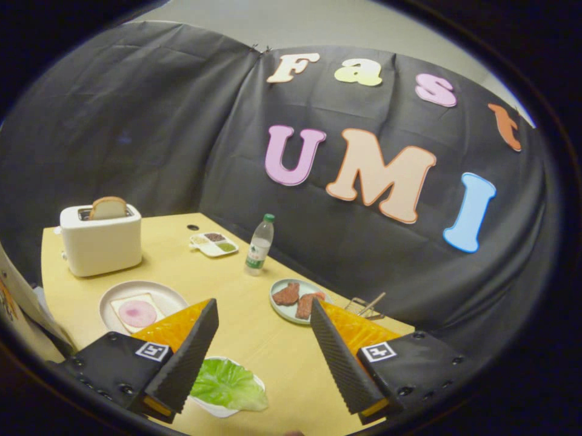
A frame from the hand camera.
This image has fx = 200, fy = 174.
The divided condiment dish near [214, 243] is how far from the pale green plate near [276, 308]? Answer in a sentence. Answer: The straight-line distance between the pale green plate near [276, 308] and the divided condiment dish near [214, 243] is 38.8 cm.
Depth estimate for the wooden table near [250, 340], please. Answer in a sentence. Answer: From where the picture was taken, the wooden table near [250, 340] is about 34.9 cm away.
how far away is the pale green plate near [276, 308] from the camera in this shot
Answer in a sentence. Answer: Seen from the camera, the pale green plate near [276, 308] lies at a depth of 46.1 cm.
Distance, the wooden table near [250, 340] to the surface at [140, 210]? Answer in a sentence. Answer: The distance of the wooden table near [250, 340] from the surface at [140, 210] is about 91.7 cm.
